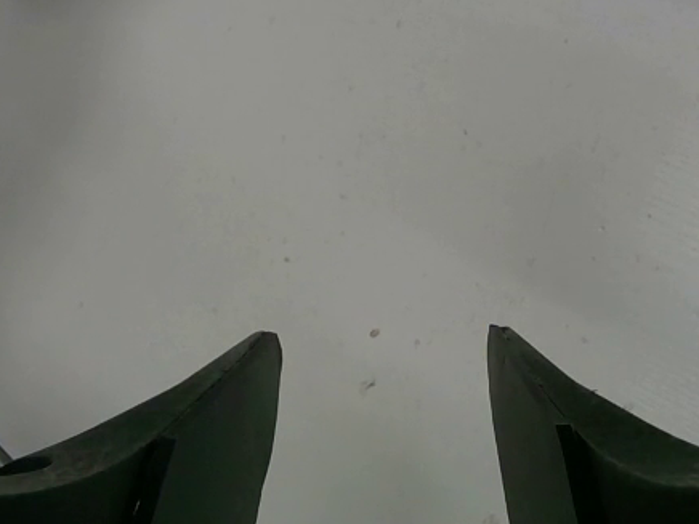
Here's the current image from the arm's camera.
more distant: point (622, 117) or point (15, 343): Point (15, 343)
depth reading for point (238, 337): 373 mm
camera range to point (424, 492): 307 mm
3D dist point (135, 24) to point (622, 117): 341 mm
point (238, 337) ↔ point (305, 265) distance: 59 mm
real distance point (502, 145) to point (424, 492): 177 mm
